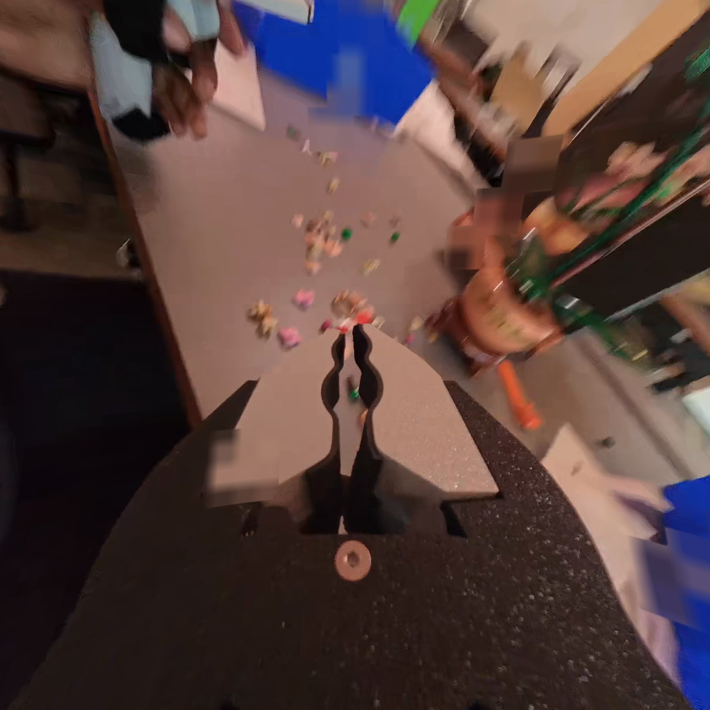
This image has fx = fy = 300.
How far away does point (558, 202) sit from the point where this was shot?
(a) 124.6cm
(b) 32.4cm
(c) 79.5cm
(d) 50.8cm
b
How far into the scene is point (460, 140), counting from the camera?
(a) 354.5cm
(b) 190.7cm
b
What depth does the camera see point (382, 147) at?
(a) 49.2cm
(b) 34.4cm
a
What distance separates point (369, 199) from the camera?
(a) 60.4cm
(b) 36.5cm
b
Say how far point (12, 609) is from point (558, 202).
(a) 17.3cm
(b) 36.2cm
(c) 25.1cm
(d) 52.4cm
d
What's the distance from my viewpoint to point (673, 316)?
(a) 134.1cm
(b) 94.6cm
a
